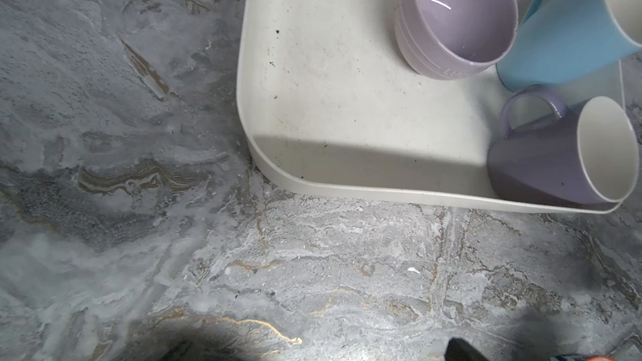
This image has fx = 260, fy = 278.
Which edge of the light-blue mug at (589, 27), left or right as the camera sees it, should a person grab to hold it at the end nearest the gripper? Left.
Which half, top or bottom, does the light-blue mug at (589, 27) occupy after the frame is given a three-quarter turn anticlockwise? Bottom.
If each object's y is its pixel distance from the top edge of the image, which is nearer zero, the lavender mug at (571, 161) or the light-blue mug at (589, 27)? The light-blue mug.
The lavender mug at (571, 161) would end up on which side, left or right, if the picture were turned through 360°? Right.
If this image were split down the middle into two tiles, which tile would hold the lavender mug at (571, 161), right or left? Right.
